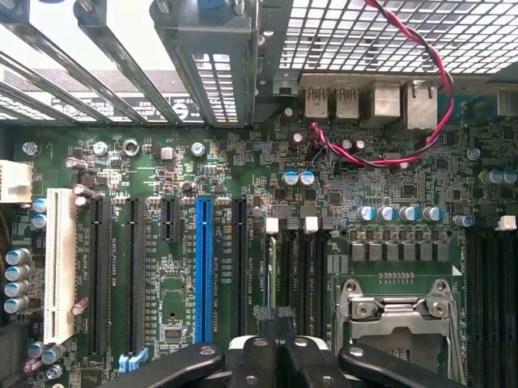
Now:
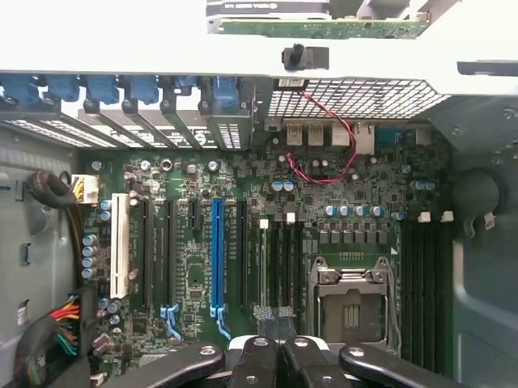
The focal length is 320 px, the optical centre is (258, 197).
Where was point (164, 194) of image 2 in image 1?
[128, 189]
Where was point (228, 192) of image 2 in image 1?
[220, 187]
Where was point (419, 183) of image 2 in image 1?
[494, 173]
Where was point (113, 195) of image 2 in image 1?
[49, 190]
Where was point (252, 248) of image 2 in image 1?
[254, 267]
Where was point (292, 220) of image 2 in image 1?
[313, 227]
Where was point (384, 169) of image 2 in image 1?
[442, 154]
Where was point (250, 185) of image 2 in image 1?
[251, 177]
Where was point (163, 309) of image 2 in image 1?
[123, 358]
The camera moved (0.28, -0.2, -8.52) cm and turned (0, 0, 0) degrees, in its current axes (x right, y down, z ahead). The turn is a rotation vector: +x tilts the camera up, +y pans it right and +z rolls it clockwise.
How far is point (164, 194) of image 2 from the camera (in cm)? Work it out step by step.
In image 1: (128, 189)
Lens distortion: small
Corrected for the turn = (128, 189) rotated by (0, 0, 0) degrees = (128, 189)
Disparity in x = 128 - 164 = -36 px
Pixels from centre = 128 - 258 = -130 px
Depth = (focal length · move right - pixels from centre · move ahead) / disparity = (320 · 0.28 - (-130) · (-8.52)) / (-36) = (89.6 - 1107.6) / (-36) = -1018 / (-36) = 28.3 cm
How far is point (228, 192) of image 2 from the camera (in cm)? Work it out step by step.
In image 1: (220, 187)
Lens distortion: small
Corrected for the turn = (220, 187) rotated by (0, 0, 0) degrees = (220, 187)
Disparity in x = 220 - 228 = -8 px, too small to triangulate
Estimated depth ≈ 27.8 cm
